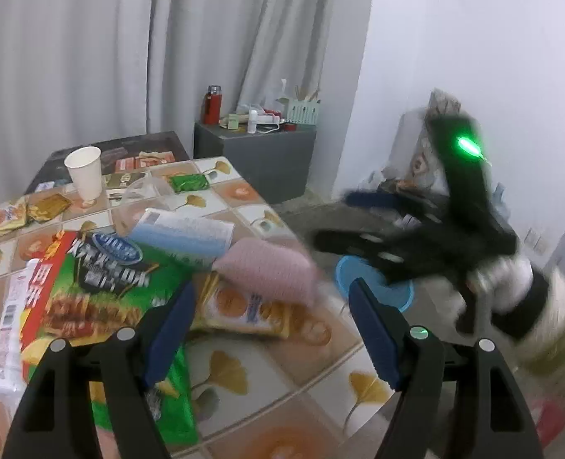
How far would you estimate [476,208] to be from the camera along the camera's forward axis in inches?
5.42

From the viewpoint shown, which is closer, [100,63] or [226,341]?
[226,341]

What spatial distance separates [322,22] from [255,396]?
164.3cm

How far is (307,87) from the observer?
1.36m

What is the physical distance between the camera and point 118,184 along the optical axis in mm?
390

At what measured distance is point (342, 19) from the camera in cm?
101.5

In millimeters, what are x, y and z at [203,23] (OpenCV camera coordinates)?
(-320, -850, 763)

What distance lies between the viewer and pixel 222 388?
0.634 feet

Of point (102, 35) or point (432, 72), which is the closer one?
point (102, 35)

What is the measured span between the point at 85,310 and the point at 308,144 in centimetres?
129.8

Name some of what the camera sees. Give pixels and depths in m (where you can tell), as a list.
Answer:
- tiled-pattern table (280, 403): 0.190 m
- blue round bin (372, 283)

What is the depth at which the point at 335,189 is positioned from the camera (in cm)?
150.6

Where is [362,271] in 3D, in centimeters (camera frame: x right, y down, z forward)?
(27.3, 14.6, 83.7)

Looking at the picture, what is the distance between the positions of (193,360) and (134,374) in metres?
0.18

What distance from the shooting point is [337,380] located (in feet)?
0.70

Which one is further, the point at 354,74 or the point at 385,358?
the point at 354,74

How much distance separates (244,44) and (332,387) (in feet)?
4.66

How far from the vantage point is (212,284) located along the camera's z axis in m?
0.26
